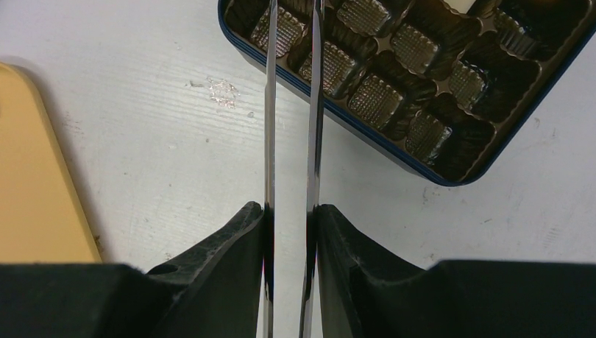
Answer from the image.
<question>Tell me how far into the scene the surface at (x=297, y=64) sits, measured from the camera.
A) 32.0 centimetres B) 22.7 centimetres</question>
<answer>B)</answer>
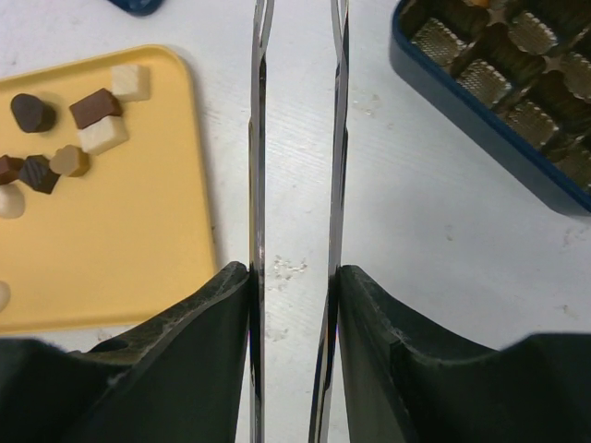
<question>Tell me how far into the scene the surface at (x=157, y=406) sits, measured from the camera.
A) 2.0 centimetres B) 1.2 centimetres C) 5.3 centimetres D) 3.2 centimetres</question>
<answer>C)</answer>
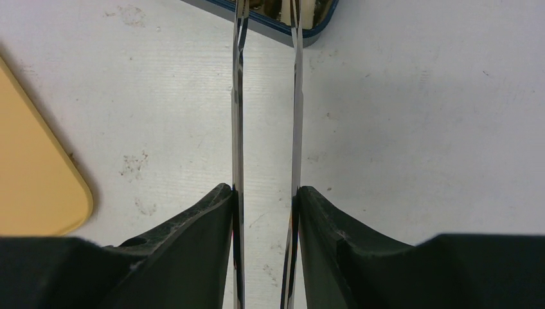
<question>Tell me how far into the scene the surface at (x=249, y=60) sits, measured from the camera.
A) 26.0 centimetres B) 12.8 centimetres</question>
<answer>A)</answer>
